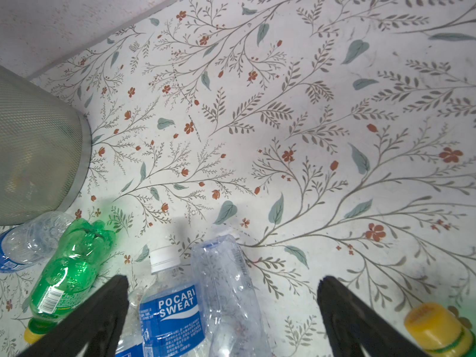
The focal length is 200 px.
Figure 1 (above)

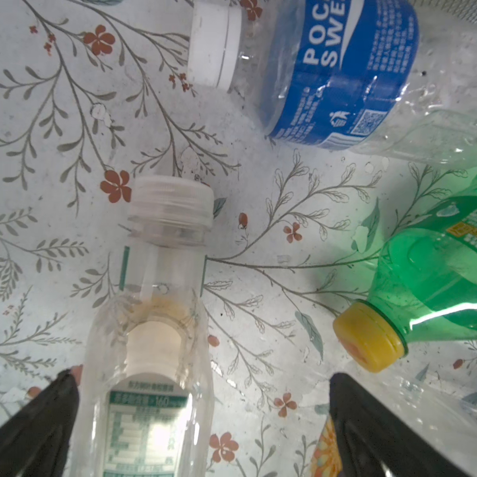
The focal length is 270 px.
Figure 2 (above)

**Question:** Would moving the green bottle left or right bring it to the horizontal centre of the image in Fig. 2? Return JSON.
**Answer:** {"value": "left"}

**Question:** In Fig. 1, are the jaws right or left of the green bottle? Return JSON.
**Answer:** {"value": "right"}

